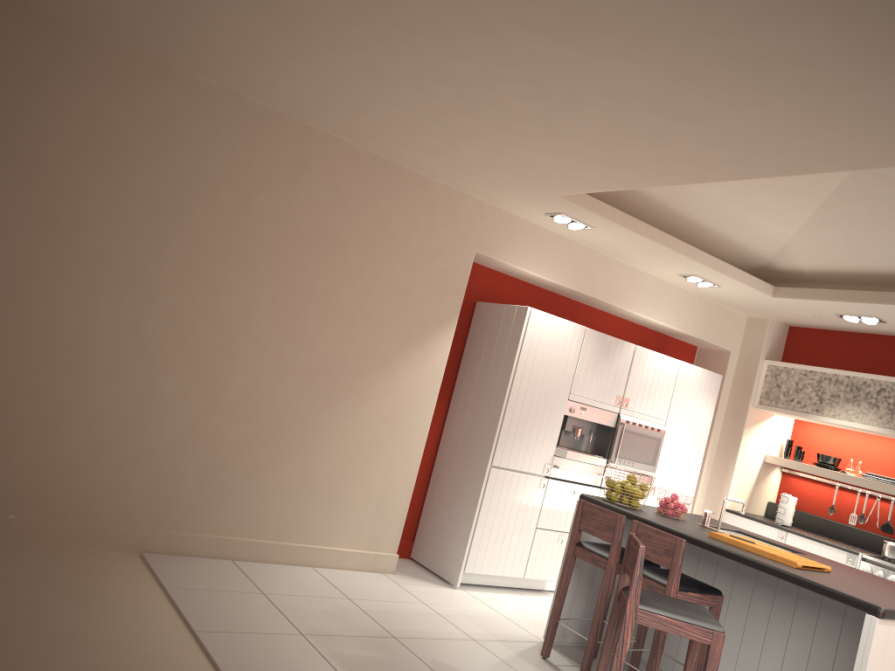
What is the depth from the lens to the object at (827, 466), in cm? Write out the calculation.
Edge pixels: (814, 465), (839, 470)
Physical size across the line of sight ≈ 26.1 cm
Size in the image = √((839 − 814)² + (470 − 465)²) = 25 px
Focal length ≈ 780 px
Distance = focal length × physical size / size in the image = 780 × 26.1 / 25 = 814.3 cm
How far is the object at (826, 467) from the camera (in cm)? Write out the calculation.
Edge pixels: (814, 464), (839, 470)
Physical size across the line of sight ≈ 26.0 cm
Size in the image = √((839 − 814)² + (470 − 464)²) = 26 px
Distance = focal length × physical size / size in the image = 780 × 26.0 / 26 = 780.0 cm
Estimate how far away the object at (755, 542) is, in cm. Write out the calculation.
Edge pixels: (730, 534), (780, 550)
Physical size across the line of sight ≈ 31.6 cm
Size in the image = √((780 − 730)² + (550 − 534)²) = 52 px
Distance = focal length × physical size / size in the image = 780 × 31.6 / 52 = 474.0 cm
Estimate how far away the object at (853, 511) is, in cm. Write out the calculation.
Edge pixels: (860, 490), (850, 525)
Physical size across the line of sight ≈ 35.8 cm
Size in the image = √((860 − 850)² + (525 − 490)²) = 36 px
Distance = focal length × physical size / size in the image = 780 × 35.8 / 36 = 775.7 cm
